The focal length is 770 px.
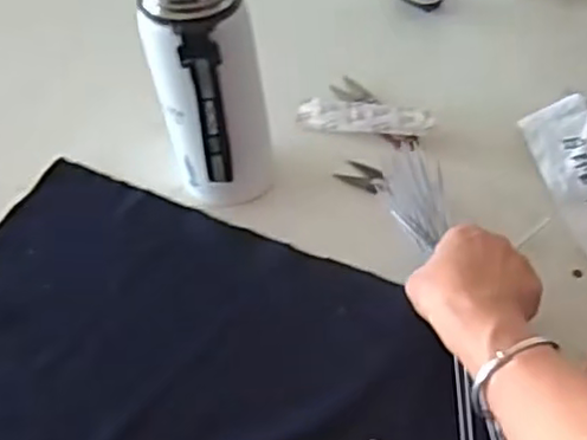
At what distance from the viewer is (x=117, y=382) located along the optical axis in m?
0.562

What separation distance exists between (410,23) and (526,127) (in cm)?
20.4

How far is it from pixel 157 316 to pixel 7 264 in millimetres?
130

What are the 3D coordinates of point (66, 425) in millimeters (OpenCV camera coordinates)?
(-140, 134, 544)

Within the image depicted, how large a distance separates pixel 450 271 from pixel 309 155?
10.15 inches

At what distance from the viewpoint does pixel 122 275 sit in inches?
24.65

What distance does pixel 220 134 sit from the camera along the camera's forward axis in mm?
600

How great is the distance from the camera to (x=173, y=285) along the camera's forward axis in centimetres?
61.6

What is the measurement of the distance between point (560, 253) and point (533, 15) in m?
0.350

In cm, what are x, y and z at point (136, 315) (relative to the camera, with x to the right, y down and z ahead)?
(-10.8, 7.0, 60.0)

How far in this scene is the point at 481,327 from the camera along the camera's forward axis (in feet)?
1.385

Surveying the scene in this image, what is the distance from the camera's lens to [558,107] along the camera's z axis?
706 mm

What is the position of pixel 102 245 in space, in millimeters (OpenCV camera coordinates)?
(-141, 20, 648)

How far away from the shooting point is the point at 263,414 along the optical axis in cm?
53.4

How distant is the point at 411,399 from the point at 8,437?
0.845 ft

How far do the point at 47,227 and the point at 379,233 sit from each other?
26.2 centimetres

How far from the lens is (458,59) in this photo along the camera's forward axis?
774 mm

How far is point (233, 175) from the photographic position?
647 mm
